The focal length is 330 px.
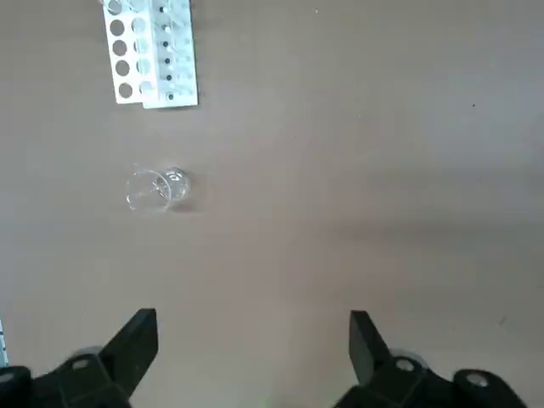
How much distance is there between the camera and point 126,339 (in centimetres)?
11.4

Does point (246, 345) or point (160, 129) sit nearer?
point (160, 129)

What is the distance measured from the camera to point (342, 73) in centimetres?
55.2

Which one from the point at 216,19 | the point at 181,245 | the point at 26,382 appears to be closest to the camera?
the point at 26,382

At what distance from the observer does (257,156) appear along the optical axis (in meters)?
0.595

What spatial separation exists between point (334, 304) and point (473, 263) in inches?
10.34

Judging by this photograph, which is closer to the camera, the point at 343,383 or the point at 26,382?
the point at 26,382

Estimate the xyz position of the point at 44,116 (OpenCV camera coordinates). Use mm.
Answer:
(-436, -175, 623)

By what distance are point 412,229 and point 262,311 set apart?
325 millimetres

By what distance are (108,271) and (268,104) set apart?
464mm

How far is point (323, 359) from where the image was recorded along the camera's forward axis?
659 millimetres

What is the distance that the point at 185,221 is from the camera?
0.633 metres

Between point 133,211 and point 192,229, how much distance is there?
12.4 centimetres

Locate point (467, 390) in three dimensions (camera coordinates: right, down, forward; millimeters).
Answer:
(51, 48, 86)

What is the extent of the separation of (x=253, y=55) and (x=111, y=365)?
1.812 ft

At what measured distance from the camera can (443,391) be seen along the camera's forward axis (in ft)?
0.303

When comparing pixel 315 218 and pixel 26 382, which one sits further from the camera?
pixel 315 218

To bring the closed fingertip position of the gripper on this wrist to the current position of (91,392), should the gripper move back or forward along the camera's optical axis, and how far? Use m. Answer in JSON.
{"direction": "back", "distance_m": 0.076}

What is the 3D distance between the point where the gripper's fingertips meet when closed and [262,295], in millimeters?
505

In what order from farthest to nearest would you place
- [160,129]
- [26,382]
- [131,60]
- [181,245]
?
[181,245] → [160,129] → [131,60] → [26,382]

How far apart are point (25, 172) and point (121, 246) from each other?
242 mm

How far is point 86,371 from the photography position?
9.4 cm

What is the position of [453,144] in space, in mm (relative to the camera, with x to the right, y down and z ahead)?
(305, -108, 555)

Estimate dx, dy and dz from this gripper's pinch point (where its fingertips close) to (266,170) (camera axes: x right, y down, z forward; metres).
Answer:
(-0.004, -0.120, 0.442)

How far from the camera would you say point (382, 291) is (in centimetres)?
61.9

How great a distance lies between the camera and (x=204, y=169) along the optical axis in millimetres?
610

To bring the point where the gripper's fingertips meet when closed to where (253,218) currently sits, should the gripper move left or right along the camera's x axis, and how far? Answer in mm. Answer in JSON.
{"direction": "left", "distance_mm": 29}
